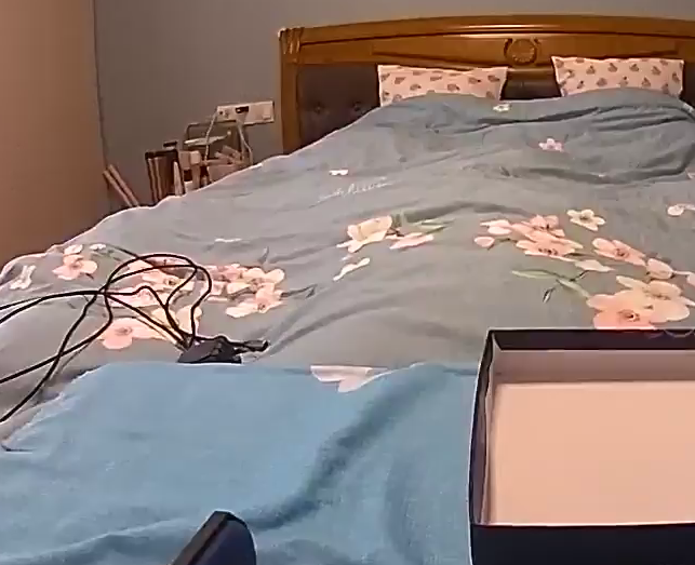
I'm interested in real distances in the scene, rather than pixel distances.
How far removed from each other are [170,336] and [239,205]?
56.5 centimetres

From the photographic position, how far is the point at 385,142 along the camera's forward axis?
5.967 ft

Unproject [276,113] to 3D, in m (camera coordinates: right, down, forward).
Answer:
(-0.304, -0.666, 2.607)

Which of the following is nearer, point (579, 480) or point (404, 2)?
point (579, 480)

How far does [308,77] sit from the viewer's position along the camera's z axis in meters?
2.43

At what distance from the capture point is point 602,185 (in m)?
1.33

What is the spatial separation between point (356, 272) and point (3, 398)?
453 millimetres

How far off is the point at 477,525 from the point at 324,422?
0.485ft

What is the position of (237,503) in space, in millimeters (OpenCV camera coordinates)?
(-56, 103, 305)

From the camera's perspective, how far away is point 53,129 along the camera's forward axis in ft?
8.43

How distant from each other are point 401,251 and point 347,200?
1.267 feet

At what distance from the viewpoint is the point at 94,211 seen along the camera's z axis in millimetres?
2866

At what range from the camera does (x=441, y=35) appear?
7.419 ft

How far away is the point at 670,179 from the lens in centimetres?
139.2

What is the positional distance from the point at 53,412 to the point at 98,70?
2768 mm

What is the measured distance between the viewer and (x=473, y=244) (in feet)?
2.58

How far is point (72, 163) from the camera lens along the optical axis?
8.885 ft

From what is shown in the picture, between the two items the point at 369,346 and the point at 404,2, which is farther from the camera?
the point at 404,2

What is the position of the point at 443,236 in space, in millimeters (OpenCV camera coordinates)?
(122, -60, 847)

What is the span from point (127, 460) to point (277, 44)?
7.901ft

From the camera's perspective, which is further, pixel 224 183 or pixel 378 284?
pixel 224 183

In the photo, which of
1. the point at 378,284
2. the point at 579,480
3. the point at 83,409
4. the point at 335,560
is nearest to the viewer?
the point at 335,560

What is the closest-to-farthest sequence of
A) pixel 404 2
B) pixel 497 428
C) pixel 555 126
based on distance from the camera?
1. pixel 497 428
2. pixel 555 126
3. pixel 404 2
